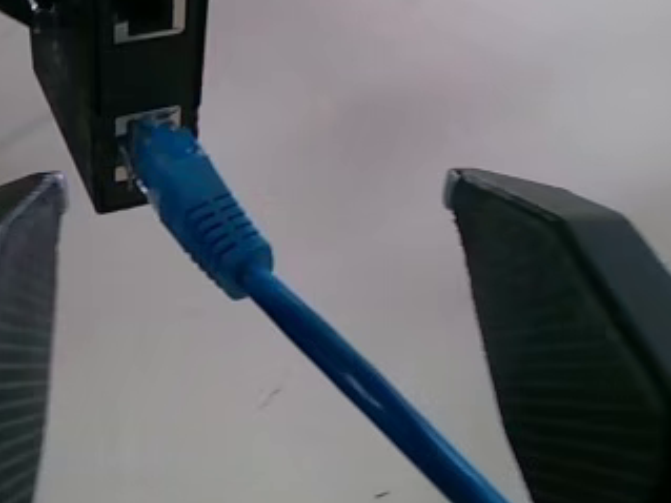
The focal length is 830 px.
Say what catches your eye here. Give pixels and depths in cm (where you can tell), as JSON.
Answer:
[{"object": "small black box", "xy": [127, 28], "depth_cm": 11.9}, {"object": "blue Ethernet cable", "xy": [348, 375]}]

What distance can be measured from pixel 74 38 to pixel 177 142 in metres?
0.023

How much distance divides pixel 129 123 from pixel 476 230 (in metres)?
0.062

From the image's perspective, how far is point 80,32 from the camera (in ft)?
0.396

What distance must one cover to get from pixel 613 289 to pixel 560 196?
0.74 inches

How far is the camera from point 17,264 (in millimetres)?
74

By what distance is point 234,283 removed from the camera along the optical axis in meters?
0.115

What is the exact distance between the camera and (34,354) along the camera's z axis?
0.255 feet

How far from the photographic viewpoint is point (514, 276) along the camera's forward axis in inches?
3.50

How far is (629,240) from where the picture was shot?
7.9 cm

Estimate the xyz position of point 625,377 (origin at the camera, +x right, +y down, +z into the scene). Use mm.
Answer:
(22, 9, 70)

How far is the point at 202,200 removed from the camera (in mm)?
120

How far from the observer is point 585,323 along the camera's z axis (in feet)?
0.246

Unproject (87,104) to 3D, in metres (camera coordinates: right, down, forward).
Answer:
(-0.040, -0.024, 0.129)
